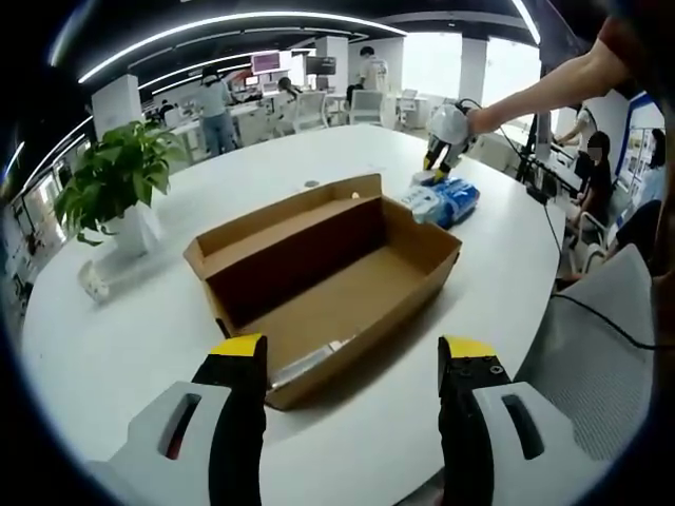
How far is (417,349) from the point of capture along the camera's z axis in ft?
0.826

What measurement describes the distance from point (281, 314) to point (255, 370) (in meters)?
0.219

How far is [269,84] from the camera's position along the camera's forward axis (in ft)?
8.402

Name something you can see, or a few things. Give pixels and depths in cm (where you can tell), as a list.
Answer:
- unmoved shoe box (327, 279): 33.4 cm
- standing person (216, 105): 186.7 cm
- potted plant (111, 179)
- seated person (596, 174)
- black cable (597, 313)
- grey chair (606, 348)

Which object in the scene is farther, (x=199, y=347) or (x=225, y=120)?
(x=225, y=120)

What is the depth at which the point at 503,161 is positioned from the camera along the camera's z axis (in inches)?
75.64

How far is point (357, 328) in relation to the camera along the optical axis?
274 mm

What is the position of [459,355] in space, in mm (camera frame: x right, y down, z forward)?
(52, 52, 86)

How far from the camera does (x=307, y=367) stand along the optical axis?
20.9cm

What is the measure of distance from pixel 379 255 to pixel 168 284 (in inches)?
15.61

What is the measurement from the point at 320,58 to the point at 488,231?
3.935 m

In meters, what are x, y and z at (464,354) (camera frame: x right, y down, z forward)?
(0.055, 0.052, 0.086)

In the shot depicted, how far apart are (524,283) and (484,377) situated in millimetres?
372

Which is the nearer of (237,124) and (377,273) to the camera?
(377,273)

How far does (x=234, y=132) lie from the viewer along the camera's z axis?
2439 mm

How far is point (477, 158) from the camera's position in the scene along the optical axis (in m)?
2.063

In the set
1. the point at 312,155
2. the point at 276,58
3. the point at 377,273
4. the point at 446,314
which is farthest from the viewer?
the point at 276,58

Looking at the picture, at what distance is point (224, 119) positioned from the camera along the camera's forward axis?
6.775 feet
